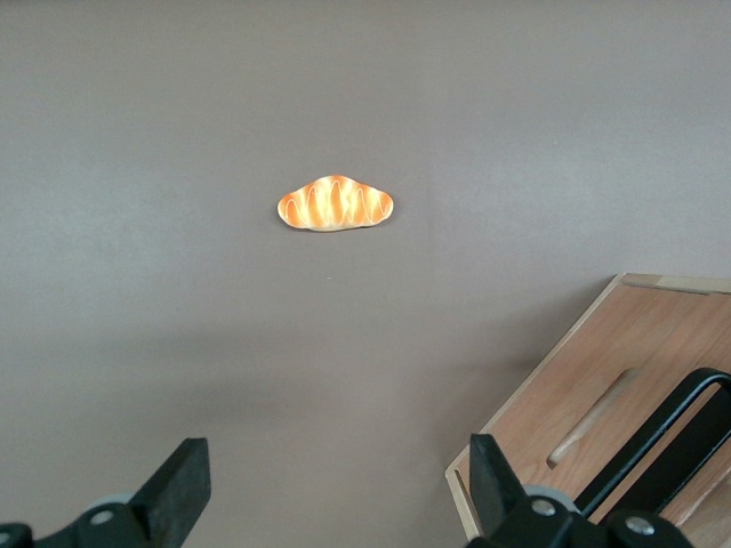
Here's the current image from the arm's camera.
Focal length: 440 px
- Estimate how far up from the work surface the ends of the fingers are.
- Around 38.2 cm
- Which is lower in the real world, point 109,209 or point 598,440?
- Point 109,209
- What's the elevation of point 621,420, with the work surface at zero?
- Around 18.2 cm
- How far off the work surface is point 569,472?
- Around 17.6 cm
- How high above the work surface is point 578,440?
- Around 15.7 cm
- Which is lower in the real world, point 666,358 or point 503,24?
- Point 503,24
